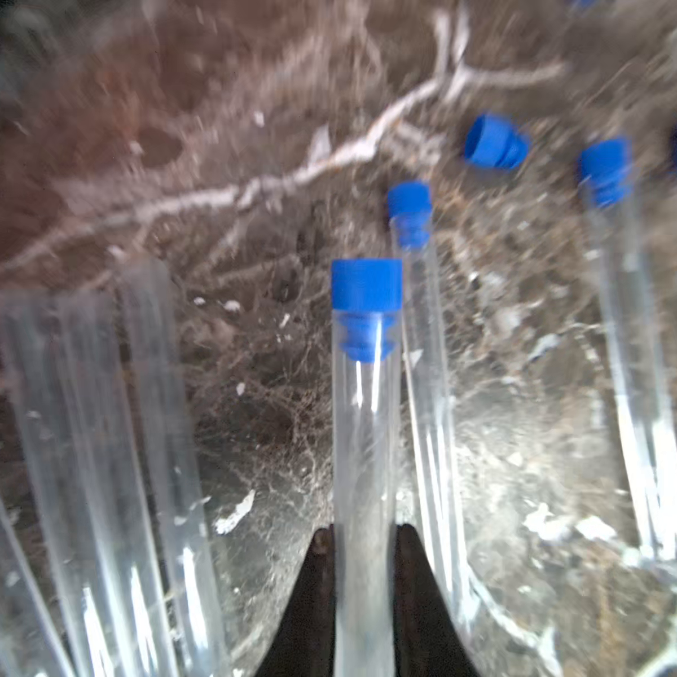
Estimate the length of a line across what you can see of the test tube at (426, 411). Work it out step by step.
Real size ≈ 1.6 cm
Opposite edges: (410, 413), (450, 409)
Size in pixels = √((450 - 410)² + (413 - 409)²) = 40 px
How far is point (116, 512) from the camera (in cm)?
13.8
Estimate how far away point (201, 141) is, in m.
0.142
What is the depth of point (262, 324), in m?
0.143
